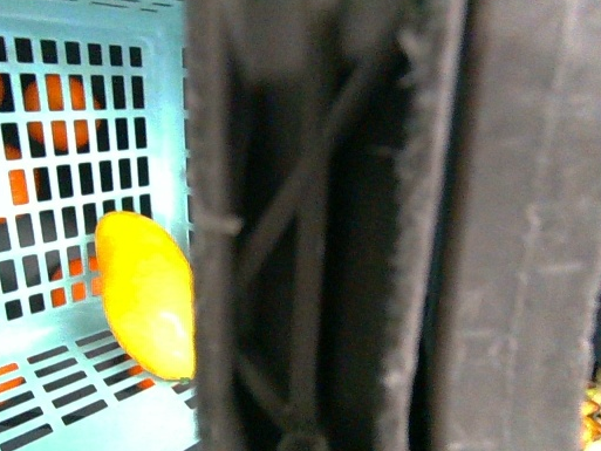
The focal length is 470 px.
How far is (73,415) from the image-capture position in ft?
0.864

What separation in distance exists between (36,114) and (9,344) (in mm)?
149

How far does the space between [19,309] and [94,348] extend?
0.179 feet

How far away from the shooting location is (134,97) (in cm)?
31.8

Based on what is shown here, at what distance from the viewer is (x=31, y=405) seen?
0.262 metres

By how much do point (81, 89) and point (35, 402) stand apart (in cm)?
19.3

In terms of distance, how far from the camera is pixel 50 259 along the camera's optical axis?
0.307 metres

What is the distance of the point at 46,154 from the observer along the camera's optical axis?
0.286 metres

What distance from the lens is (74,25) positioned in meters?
0.275

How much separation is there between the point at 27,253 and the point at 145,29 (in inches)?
6.42

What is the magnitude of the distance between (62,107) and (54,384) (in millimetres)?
171

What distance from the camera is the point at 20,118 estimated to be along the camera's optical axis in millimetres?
269

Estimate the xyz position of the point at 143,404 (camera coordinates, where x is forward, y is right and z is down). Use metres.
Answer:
(0.273, -0.094, 0.107)

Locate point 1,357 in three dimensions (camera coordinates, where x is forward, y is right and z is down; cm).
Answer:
(29.3, -19.3, 8.6)

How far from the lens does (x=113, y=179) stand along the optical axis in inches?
12.49

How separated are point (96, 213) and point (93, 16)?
12.7 centimetres

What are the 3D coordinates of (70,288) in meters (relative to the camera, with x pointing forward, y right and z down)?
(0.318, -0.159, 0.044)

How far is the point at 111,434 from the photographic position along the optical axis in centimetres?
25.5
